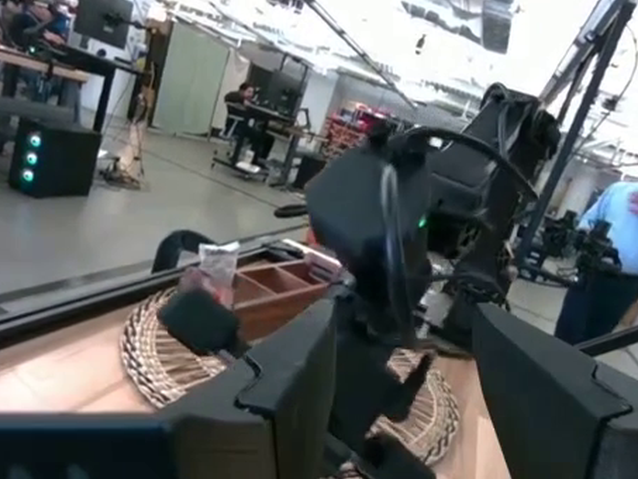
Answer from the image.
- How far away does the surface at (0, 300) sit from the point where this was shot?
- Approx. 7ft.
